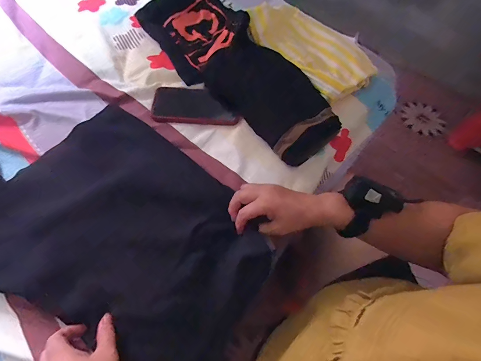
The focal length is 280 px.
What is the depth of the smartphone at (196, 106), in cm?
52.9
